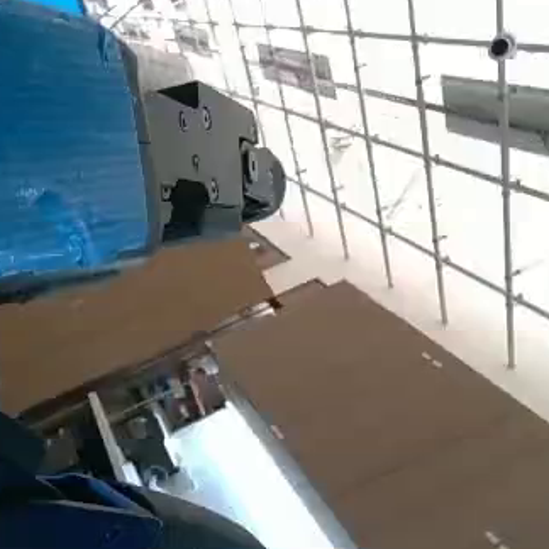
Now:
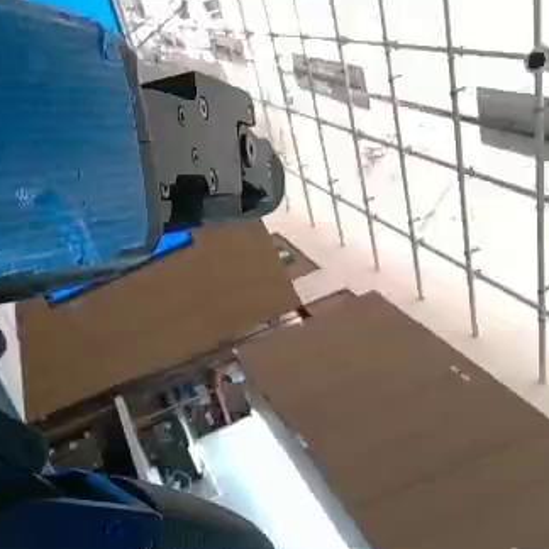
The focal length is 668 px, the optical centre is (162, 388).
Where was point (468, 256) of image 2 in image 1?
[436, 244]
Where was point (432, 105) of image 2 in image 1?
[398, 94]
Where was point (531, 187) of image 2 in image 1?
[496, 174]
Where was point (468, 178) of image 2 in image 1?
[434, 166]
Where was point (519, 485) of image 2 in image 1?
[492, 469]
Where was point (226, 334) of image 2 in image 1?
[199, 327]
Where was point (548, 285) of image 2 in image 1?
[515, 270]
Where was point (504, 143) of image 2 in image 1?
[469, 130]
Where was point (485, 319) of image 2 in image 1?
[454, 305]
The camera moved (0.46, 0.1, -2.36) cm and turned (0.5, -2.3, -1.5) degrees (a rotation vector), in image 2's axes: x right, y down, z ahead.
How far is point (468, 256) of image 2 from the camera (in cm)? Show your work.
In image 1: (436, 244)
Lens distortion: small
With the camera's turn undone = (436, 244) rotated by (-0.5, 2.3, 1.5) degrees = (471, 255)
Disparity in x = 471 - 468 = 3 px, too small to triangulate
Depth by eye: about 373.3 cm
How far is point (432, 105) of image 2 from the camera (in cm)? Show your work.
In image 1: (398, 94)
Lens distortion: small
With the camera's turn undone = (398, 94) rotated by (-0.5, 2.3, 1.5) degrees = (435, 103)
Disparity in x = 435 - 432 = 3 px, too small to triangulate
Depth by eye: about 356.8 cm
